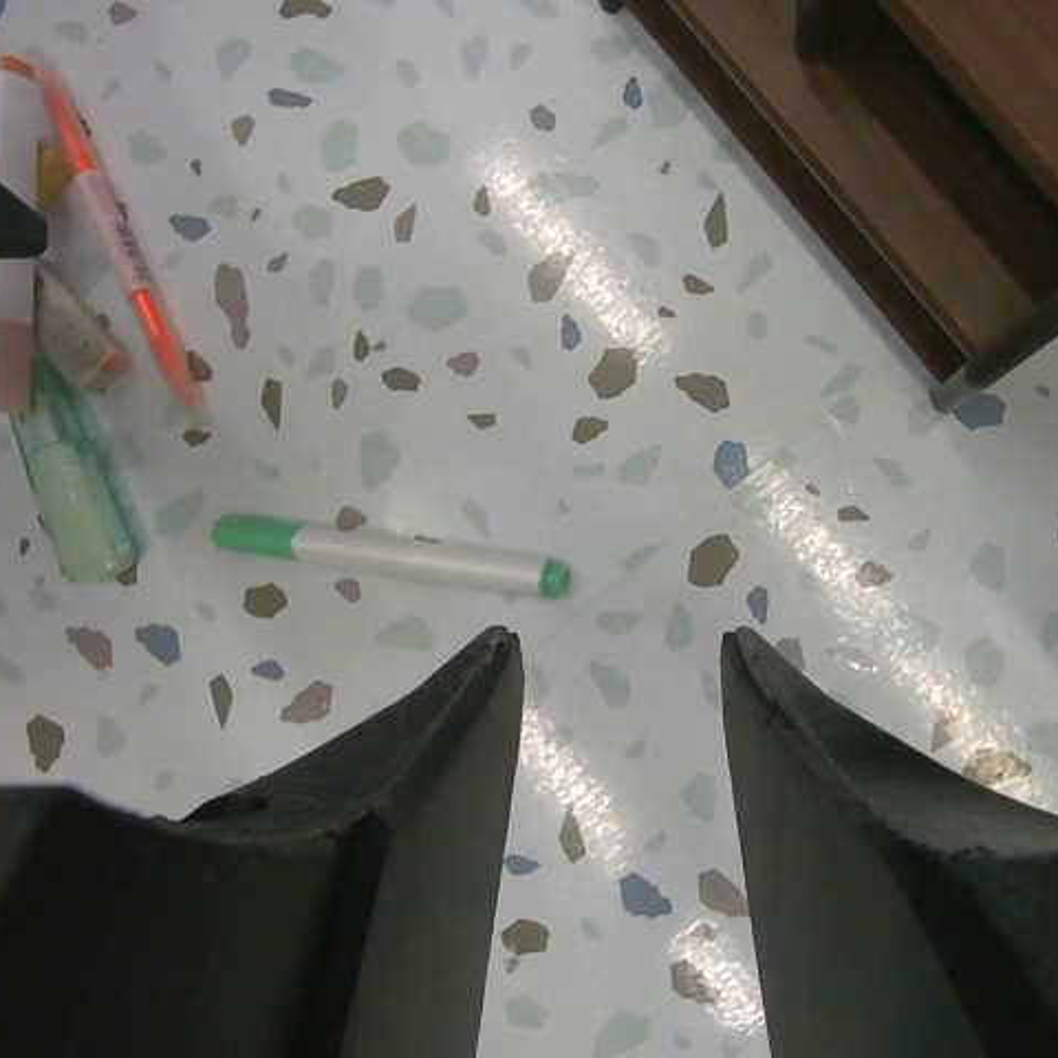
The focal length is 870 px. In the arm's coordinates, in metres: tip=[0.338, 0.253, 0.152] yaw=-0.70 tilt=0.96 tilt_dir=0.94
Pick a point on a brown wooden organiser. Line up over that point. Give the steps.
Brown wooden organiser: at (1021, 137)
Spot straight below the gripper: (664, 630)
Gap right in the picture ≈ 0.088 m
Gap up in the picture ≈ 0.113 m
Picture right, in the arm's axes = (cos(yaw), sin(yaw)) = (cos(-0.70), sin(-0.70)) = (0.765, -0.644)
Picture up, in the arm's axes = (-sin(yaw), cos(yaw)) = (0.644, 0.765)
Move = gap right × picture right + gap up × picture up = 0.088 × (0.765, -0.644) + 0.113 × (0.644, 0.765) = (0.140, 0.030) m
Goal = tip + move = (0.338, 0.253) + (0.140, 0.030) = (0.478, 0.283) m
Length of the move = √(0.140² + 0.030²) = 0.143 m
Lined up before the move (within 0.02 m)? 0.143 ≥ 0.02, so no
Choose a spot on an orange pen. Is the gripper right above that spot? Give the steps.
Orange pen: at (126, 254)
Spot straight below the gripper: (664, 630)
Gap right in the picture ≈ -0.188 m
Gap up in the picture ≈ 0.132 m
Picture right, in the arm's axes = (cos(yaw), sin(yaw)) = (cos(-0.70), sin(-0.70)) = (0.765, -0.644)
Picture up, in the arm's axes = (-sin(yaw), cos(yaw)) = (0.644, 0.765)
Move = gap right × picture right + gap up × picture up = -0.188 × (0.765, -0.644) + 0.132 × (0.644, 0.765) = (-0.059, 0.222) m
Goal = tip + move = (0.338, 0.253) + (-0.059, 0.222) = (0.279, 0.475) m
Length of the move = √((-0.059)² + 0.222²) = 0.230 m
Lined up (within 0.02 m)? 0.230 ≥ 0.02, so no
